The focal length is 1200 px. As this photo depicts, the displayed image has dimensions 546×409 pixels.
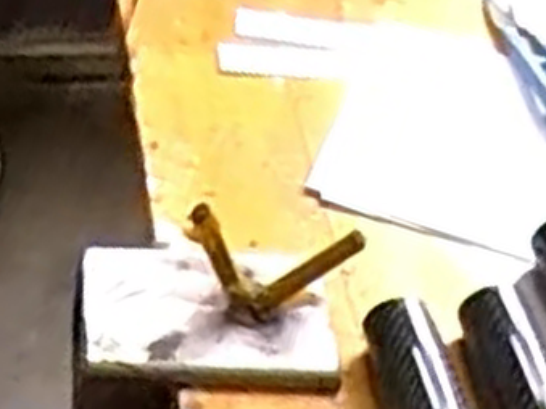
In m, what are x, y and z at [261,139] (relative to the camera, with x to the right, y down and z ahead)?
(-0.005, -0.025, 0.473)

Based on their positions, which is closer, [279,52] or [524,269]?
[524,269]

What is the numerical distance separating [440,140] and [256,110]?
73 mm

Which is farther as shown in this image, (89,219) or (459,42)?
(89,219)

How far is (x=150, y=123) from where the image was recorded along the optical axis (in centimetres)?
46.8

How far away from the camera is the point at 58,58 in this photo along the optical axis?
1.634 m

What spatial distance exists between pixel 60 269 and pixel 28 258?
40mm

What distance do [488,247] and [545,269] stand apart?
22 mm

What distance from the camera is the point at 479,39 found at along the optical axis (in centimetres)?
54.6

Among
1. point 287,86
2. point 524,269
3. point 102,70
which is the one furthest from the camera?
point 102,70

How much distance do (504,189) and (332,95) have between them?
3.06 inches

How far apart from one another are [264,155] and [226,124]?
24 millimetres

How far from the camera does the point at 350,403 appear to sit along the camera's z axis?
1.238 ft

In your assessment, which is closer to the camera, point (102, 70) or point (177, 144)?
point (177, 144)

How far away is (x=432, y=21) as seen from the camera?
0.558m

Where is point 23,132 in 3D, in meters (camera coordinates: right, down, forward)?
(-0.350, -0.102, 1.666)

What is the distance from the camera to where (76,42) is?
162.1 centimetres

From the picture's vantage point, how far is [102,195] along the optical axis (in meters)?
1.656

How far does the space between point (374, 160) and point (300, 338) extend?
106 mm

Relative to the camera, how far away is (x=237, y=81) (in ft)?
1.643

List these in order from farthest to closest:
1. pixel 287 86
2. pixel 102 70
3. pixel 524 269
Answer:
1. pixel 102 70
2. pixel 287 86
3. pixel 524 269

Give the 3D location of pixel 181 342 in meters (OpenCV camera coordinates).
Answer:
(-0.029, 0.043, 0.378)

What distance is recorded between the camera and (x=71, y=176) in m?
1.662
